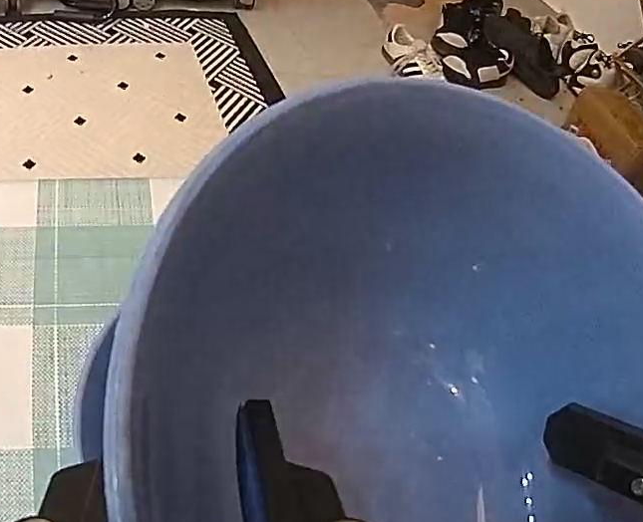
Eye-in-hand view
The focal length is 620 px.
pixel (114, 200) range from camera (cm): 36.1
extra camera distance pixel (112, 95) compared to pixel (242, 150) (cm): 94.7
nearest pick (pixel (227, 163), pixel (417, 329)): pixel (227, 163)
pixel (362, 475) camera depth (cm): 15.3
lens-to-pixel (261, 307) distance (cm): 14.4
